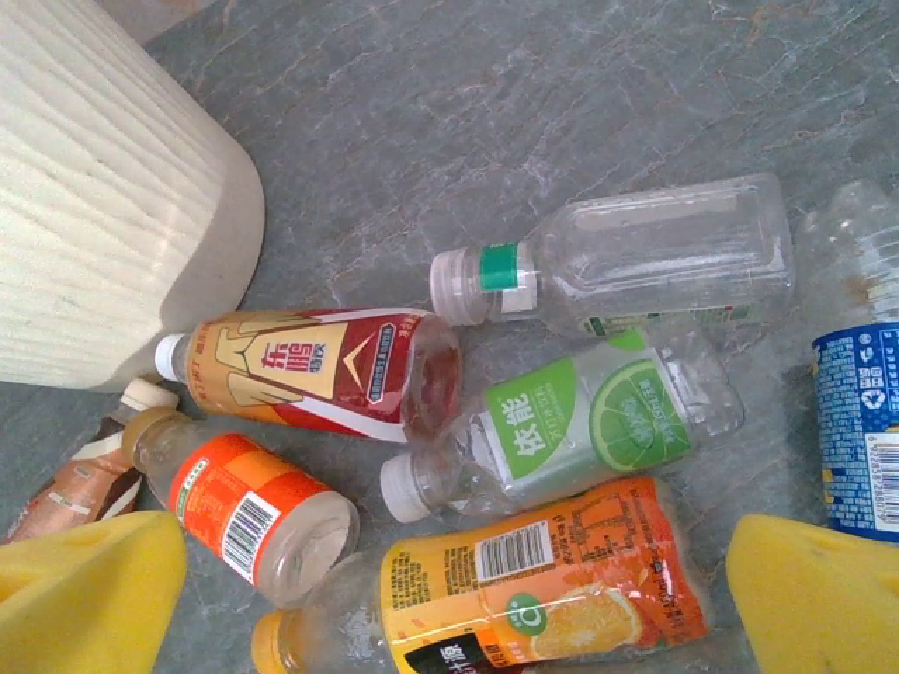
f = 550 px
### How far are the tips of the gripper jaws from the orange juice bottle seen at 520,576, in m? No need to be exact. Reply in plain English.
The distance separating the orange juice bottle seen at 520,576 from the fingertips is 0.14m.

